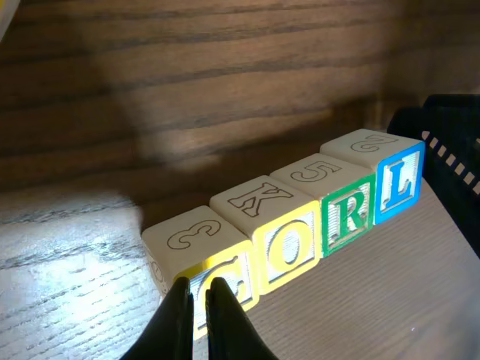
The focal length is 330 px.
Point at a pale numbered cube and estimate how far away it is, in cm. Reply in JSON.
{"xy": [390, 154], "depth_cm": 12.8}
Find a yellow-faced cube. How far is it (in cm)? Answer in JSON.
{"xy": [199, 250], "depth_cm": 10.4}
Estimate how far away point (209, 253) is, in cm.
10.2
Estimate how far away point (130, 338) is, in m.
0.135
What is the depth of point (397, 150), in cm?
13.0
